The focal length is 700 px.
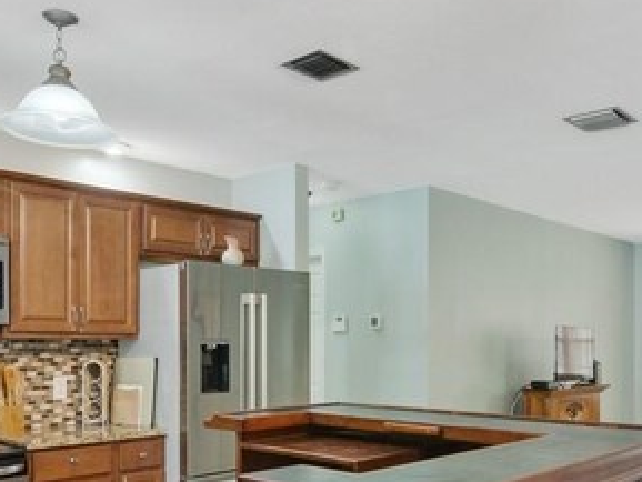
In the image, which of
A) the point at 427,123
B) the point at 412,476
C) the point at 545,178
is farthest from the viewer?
the point at 545,178

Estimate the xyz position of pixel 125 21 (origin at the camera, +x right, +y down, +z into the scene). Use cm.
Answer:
(-66, -74, 263)

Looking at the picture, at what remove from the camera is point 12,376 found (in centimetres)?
367

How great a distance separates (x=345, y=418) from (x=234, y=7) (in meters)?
1.41

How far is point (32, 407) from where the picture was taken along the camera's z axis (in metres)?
3.83

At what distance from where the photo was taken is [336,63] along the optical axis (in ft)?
9.54

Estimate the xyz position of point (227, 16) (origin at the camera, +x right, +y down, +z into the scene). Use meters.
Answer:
(-0.30, -0.74, 2.56)

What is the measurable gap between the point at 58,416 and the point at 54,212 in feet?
3.62

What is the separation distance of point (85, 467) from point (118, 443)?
0.20 m

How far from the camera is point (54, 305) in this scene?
146 inches

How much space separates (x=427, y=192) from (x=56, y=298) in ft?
8.10

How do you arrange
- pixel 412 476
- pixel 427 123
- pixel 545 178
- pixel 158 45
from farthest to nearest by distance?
pixel 545 178, pixel 427 123, pixel 158 45, pixel 412 476

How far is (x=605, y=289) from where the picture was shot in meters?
6.78

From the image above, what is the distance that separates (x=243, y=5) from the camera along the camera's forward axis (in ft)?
8.11

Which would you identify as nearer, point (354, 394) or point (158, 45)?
point (158, 45)

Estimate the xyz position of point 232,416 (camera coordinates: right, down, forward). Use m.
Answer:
(-0.29, 0.59, 2.34)

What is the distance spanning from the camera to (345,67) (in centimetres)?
295

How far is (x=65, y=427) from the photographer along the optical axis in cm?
388

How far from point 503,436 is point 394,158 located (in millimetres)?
2597

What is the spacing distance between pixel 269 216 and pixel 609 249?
158 inches

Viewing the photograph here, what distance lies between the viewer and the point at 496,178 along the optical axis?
15.4 ft

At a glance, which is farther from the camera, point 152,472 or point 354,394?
point 354,394

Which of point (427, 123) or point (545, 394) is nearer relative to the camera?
point (427, 123)
